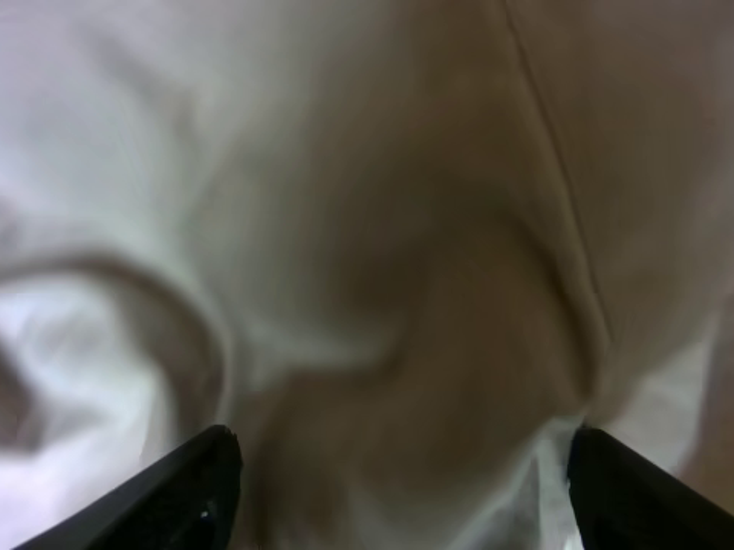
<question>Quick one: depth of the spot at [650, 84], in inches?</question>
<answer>3.1</answer>
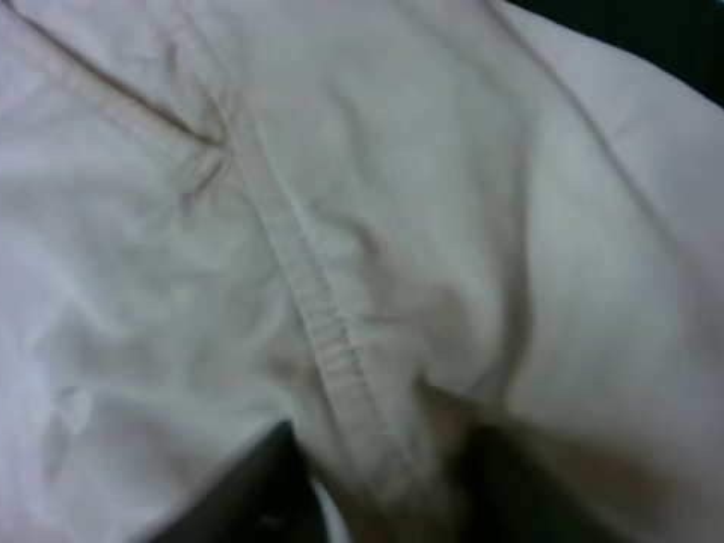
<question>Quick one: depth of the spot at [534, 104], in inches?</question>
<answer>4.0</answer>
